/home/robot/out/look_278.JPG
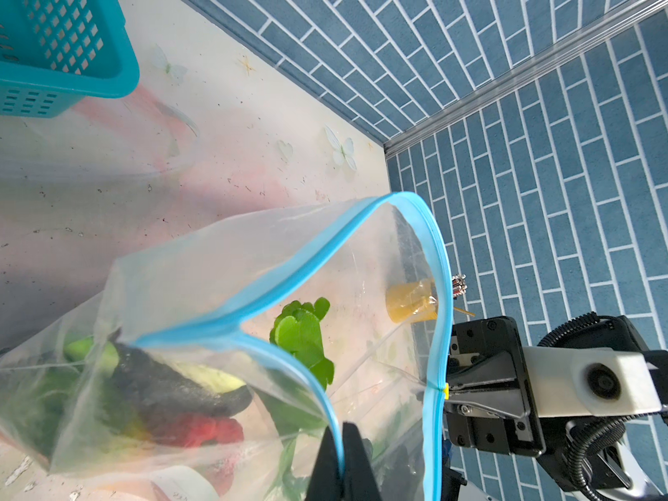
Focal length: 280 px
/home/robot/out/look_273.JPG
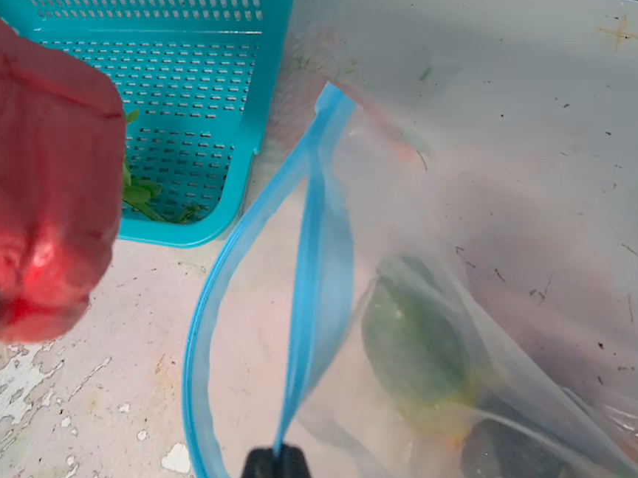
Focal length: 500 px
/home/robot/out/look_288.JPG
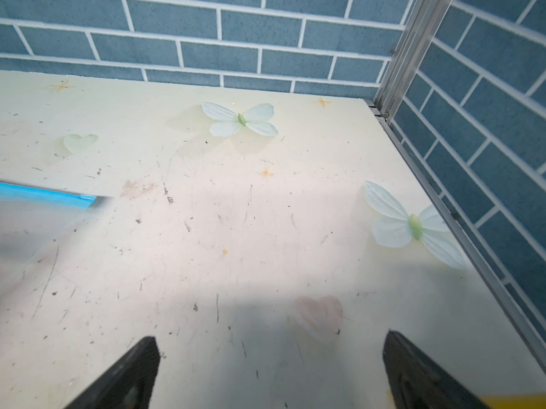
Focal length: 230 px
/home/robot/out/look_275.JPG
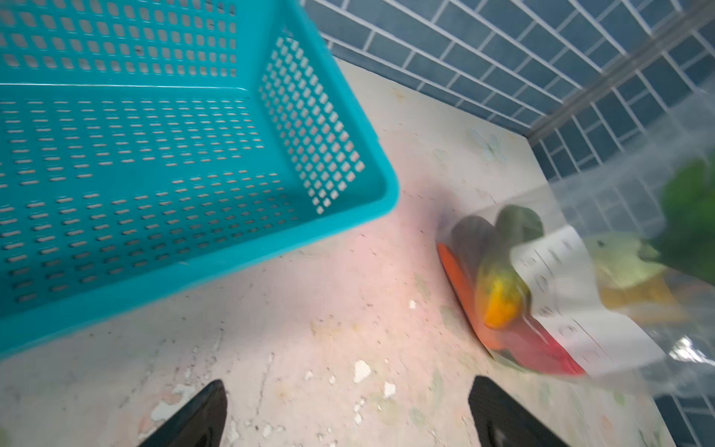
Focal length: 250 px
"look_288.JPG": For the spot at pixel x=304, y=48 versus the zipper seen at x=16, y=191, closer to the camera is the zipper seen at x=16, y=191.
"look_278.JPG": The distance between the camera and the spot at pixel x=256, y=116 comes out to 49.5 cm.
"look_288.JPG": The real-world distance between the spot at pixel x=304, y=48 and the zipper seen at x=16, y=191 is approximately 40.3 cm.
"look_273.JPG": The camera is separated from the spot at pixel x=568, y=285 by 36.3 cm.
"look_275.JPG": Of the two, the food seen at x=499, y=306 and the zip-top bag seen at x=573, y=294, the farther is the food.
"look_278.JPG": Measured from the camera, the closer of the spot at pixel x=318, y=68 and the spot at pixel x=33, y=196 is the spot at pixel x=33, y=196.
